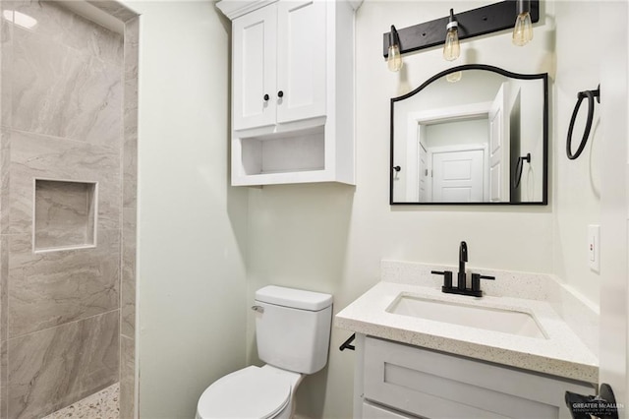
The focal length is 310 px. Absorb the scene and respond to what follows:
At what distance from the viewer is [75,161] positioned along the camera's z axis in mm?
1916

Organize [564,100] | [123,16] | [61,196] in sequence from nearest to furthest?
[564,100], [123,16], [61,196]

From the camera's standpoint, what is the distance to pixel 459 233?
1.36 m

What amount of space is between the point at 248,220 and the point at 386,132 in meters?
0.97

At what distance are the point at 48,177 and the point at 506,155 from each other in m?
2.41

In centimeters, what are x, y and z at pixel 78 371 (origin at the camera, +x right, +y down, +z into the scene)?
(-150, 103, 195)

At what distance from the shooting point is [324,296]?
161 cm

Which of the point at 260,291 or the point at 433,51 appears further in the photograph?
the point at 260,291

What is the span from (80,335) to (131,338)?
998mm

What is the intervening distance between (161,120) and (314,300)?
3.67ft

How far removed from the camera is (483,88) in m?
1.31

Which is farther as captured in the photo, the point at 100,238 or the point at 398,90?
the point at 100,238

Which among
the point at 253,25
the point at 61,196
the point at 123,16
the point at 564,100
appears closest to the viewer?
the point at 564,100

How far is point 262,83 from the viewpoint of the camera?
156cm

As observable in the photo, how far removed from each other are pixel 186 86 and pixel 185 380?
1449 millimetres

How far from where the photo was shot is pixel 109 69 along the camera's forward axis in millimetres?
2104

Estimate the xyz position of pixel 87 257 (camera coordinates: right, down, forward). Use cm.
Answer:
(-148, 31, 201)

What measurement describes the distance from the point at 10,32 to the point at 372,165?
2.04 meters

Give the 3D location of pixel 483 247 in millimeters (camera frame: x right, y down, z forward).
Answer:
(725, 163, 1318)

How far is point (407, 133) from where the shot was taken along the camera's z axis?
4.81 feet

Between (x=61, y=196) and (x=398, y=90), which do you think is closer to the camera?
(x=398, y=90)

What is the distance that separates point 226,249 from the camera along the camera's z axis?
175 cm

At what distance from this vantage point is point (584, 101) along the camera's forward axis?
91cm
